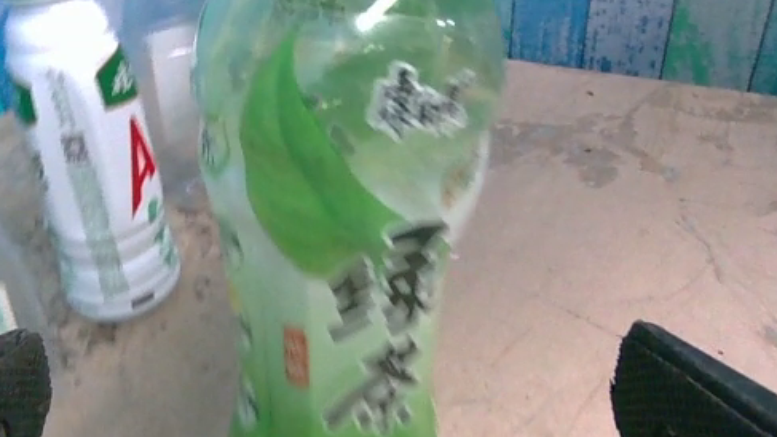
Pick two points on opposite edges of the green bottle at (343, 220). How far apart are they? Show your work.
True span ≈ 5.4 cm
Opposite edges: (210, 199), (459, 240)
Apparent span = √((459 − 210)² + (240 − 199)²) = 252 px
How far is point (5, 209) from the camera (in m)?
0.46
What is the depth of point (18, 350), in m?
0.09
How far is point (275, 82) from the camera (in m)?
0.11
